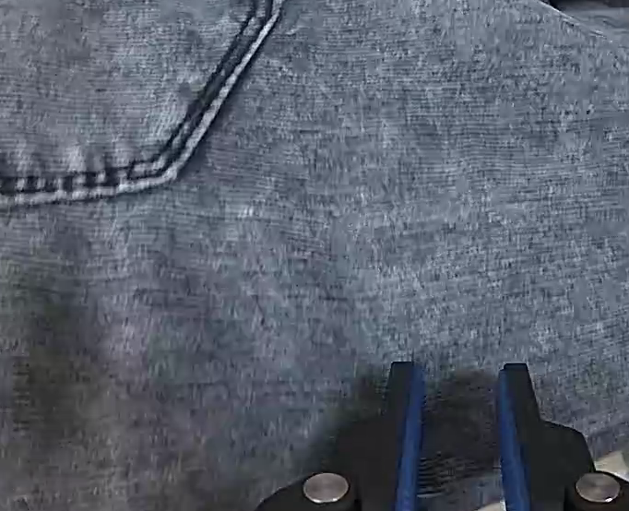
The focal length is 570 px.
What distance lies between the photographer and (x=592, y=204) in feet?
0.438

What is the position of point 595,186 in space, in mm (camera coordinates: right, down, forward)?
(73, -18, 135)

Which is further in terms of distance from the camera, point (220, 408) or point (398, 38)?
point (398, 38)

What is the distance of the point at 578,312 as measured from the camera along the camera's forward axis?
0.407 ft

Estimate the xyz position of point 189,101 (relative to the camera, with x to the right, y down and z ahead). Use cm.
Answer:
(-3.0, -3.5, 12.6)

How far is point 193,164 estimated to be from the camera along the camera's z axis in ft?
0.400

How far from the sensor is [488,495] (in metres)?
0.110

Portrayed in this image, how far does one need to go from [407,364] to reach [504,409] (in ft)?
0.069

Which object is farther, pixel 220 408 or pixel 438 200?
pixel 438 200

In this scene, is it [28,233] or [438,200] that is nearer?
[28,233]

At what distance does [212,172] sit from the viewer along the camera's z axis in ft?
0.403

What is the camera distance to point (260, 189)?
0.124 meters

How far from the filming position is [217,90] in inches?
5.09

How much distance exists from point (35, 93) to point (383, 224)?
3.36 inches

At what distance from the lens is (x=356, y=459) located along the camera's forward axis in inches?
3.45

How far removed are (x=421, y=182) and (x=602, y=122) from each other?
59 mm

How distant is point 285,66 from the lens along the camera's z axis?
0.135 metres

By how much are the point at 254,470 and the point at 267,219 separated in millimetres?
52

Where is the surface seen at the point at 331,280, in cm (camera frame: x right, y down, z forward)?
(0.4, 0.5, 12.1)

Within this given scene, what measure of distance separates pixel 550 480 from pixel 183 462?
6.6cm

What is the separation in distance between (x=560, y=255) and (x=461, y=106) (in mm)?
45
